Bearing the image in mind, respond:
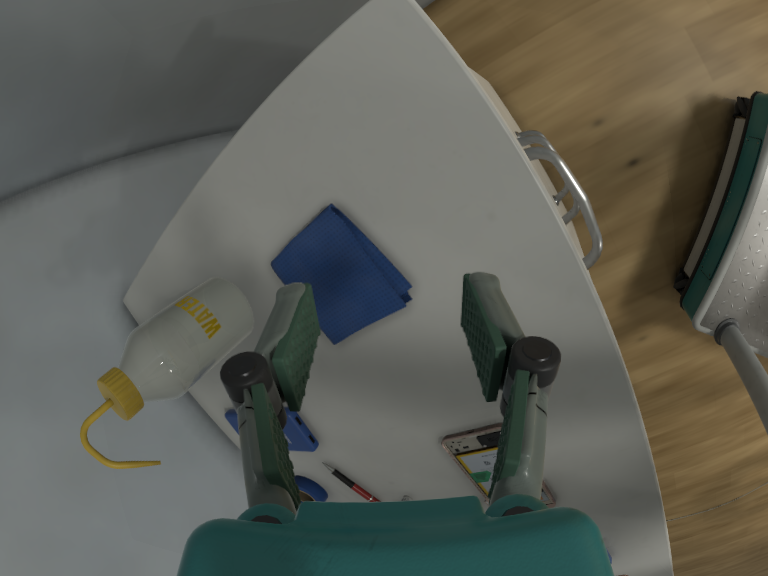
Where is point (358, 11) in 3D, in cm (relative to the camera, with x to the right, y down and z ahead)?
(-1.7, -18.2, 19.8)

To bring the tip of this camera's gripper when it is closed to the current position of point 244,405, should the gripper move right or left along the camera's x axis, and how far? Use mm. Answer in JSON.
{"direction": "left", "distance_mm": 41}

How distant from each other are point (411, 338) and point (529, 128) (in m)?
0.757

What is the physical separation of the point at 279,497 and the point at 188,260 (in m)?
0.356

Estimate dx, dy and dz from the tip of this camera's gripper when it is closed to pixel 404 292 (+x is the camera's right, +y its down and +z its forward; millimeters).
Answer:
(13, -9, 142)

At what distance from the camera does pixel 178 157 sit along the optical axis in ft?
2.171

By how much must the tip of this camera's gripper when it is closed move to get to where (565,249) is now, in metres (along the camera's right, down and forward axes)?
(0.117, -0.038, 0.088)

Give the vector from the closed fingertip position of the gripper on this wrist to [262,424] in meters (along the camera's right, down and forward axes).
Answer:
(-0.031, 0.021, -0.053)

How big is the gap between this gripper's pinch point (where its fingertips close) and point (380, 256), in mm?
140

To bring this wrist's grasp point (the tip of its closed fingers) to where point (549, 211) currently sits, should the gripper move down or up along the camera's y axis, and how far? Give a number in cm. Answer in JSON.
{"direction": "up", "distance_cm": 6.1}

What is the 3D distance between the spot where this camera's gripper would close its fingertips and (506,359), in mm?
45

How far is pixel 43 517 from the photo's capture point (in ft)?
0.848

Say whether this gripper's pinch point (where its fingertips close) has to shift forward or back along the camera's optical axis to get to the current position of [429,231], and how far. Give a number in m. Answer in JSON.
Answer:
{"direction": "forward", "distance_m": 0.118}

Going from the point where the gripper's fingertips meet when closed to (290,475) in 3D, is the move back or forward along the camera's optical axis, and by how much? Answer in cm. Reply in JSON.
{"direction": "back", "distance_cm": 5.2}

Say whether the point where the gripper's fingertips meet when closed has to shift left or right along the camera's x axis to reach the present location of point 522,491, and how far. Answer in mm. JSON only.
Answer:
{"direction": "right", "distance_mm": 29}

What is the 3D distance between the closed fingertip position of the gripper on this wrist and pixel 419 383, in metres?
0.201

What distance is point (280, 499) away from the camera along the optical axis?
0.072 metres

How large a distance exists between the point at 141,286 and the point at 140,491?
28.8cm

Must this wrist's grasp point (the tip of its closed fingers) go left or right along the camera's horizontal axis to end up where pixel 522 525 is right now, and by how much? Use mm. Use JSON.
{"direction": "right", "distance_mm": 19}

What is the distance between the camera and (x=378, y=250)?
270 millimetres
